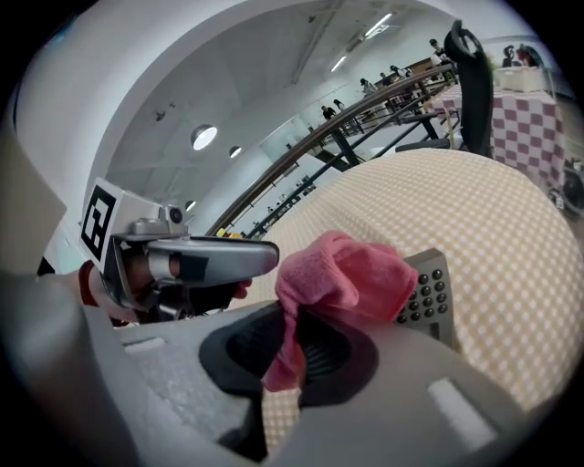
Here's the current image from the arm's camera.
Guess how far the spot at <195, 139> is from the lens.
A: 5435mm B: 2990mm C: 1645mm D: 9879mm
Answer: C: 1645mm
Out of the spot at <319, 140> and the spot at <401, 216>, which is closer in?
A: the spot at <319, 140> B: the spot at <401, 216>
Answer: B: the spot at <401, 216>
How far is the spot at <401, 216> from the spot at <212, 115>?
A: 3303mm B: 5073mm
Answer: B: 5073mm
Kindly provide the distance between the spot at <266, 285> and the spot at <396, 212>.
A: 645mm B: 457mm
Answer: B: 457mm
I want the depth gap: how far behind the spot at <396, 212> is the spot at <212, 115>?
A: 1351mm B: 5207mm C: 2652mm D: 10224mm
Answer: C: 2652mm
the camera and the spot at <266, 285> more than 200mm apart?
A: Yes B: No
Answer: A: Yes
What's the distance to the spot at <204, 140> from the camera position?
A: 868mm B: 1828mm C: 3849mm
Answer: B: 1828mm
